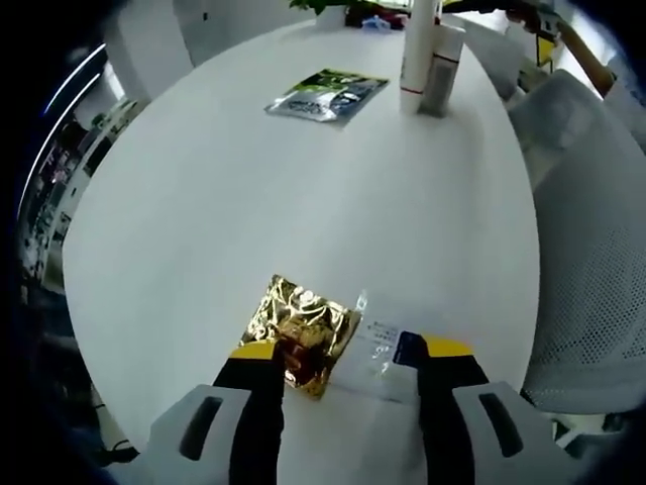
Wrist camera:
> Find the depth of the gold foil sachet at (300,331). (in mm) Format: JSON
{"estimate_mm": 124}
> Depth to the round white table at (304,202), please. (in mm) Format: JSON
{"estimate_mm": 162}
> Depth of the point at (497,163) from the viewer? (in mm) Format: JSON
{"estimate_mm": 177}
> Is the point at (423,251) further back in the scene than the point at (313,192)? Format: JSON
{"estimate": false}
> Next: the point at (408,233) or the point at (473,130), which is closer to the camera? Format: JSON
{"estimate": "point at (408,233)"}
